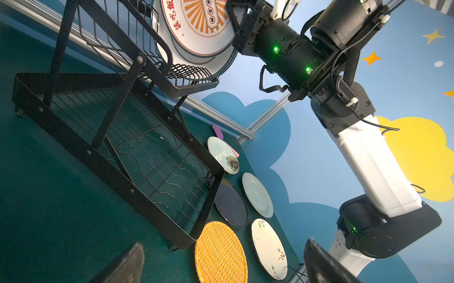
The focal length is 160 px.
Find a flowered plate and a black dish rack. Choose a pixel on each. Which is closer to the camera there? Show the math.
Flowered plate: at (220, 149), depth ≈ 73.9 cm
Black dish rack: at (85, 117), depth ≈ 35.8 cm
Comparison: 35.8 < 73.9
Closer: black dish rack
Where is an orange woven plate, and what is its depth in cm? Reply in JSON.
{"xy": [221, 264], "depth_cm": 40.3}
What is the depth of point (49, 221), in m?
0.236
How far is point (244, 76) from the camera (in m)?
0.724
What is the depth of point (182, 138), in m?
0.538
